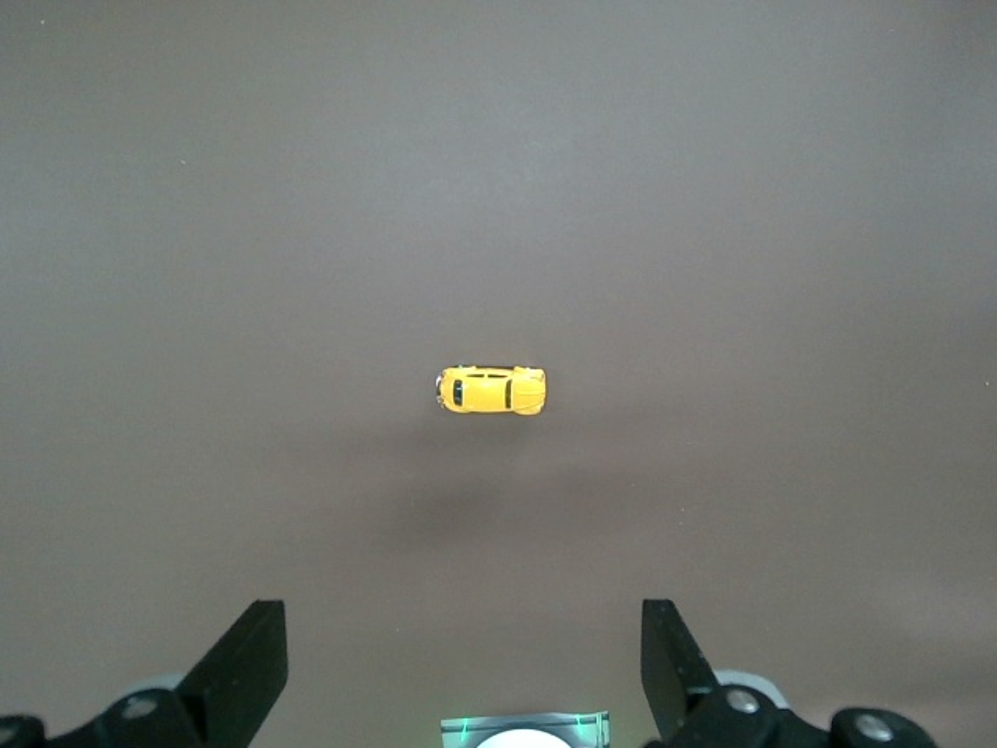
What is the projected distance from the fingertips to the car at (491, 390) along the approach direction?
roughly 43.2 cm
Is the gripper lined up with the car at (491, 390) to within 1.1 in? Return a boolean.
true
